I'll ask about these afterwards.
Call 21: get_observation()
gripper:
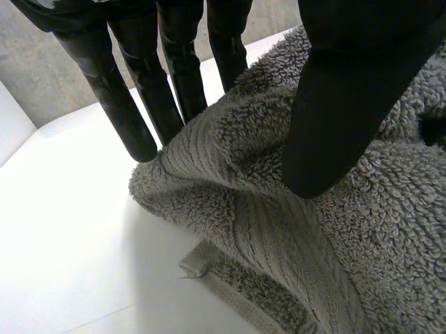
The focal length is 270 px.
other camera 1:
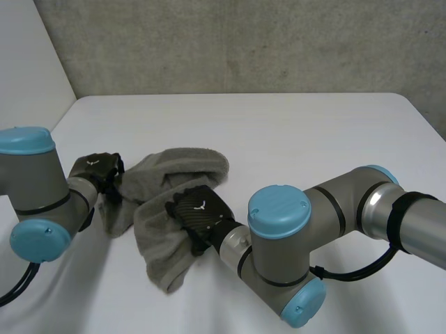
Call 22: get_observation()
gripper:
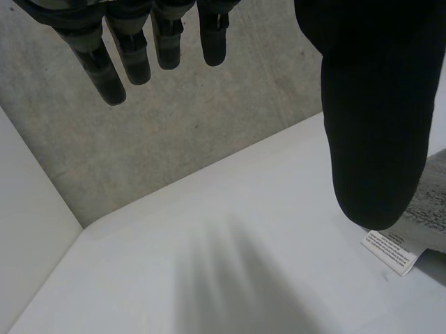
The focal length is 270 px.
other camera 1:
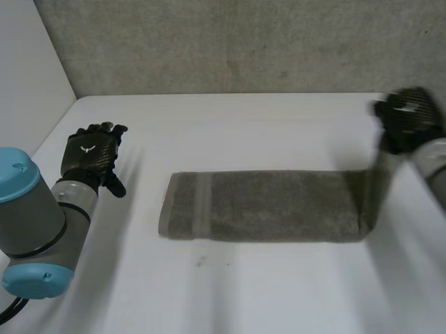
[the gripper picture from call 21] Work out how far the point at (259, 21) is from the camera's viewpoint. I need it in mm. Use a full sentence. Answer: The camera sees the point at (259, 21) at a depth of 575 mm.
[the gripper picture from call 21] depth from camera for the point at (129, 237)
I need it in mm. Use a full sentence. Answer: The point at (129, 237) lies at roughly 251 mm from the camera.
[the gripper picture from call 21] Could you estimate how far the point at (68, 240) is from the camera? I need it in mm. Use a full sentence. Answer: Seen from the camera, the point at (68, 240) lies at a depth of 264 mm.
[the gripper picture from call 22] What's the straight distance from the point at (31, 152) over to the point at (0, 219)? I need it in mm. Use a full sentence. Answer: A straight line from the point at (31, 152) to the point at (0, 219) would be 211 mm long.
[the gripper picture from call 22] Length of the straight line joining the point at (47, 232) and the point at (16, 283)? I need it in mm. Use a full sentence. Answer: Measured in 3D, the distance from the point at (47, 232) to the point at (16, 283) is 125 mm.
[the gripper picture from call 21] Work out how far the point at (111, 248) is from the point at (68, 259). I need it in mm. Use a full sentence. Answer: The Euclidean distance from the point at (111, 248) to the point at (68, 259) measures 41 mm.
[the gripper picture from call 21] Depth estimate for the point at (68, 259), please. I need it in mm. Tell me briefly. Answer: The point at (68, 259) is at a depth of 247 mm.
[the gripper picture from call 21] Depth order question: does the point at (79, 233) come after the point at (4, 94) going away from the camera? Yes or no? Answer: No.
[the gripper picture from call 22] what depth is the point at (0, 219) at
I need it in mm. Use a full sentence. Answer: The z-distance from the camera to the point at (0, 219) is 429 mm.
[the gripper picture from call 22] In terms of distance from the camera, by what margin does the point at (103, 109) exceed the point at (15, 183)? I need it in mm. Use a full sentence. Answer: The point at (103, 109) is more remote from the camera than the point at (15, 183) by 103 mm.
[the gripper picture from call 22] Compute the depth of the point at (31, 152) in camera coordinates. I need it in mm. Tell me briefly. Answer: The depth of the point at (31, 152) is 591 mm.
